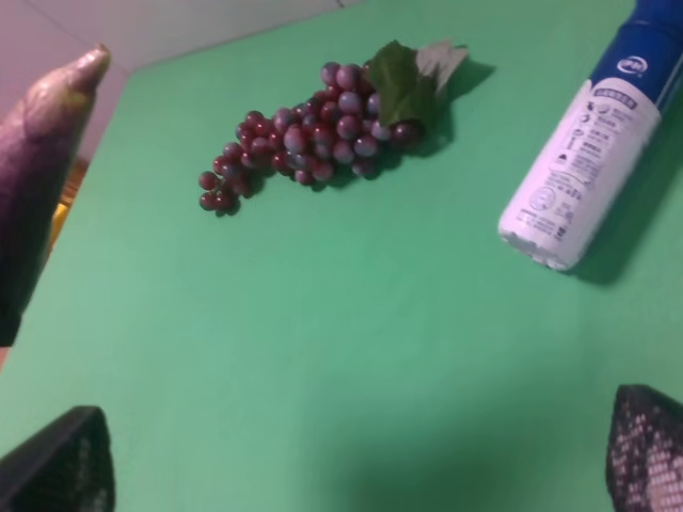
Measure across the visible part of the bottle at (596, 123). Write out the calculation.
Actual size ≈ 4.6 cm
Edge pixels: (569, 107), (641, 151)
Apparent size = sqrt((641 - 569)^2 + (151 - 107)^2) = 84 px
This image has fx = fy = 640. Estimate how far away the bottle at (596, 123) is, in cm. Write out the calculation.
Distance from the camera = focal length * actual size / apparent size = 640 * 4.6 / 84 = 35.0 cm
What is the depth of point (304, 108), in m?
0.53
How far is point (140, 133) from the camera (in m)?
0.80
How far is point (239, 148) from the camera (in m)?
0.59
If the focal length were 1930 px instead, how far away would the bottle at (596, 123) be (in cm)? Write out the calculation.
Distance from the camera = focal length * actual size / apparent size = 1930 * 4.6 / 84 = 105.7 cm
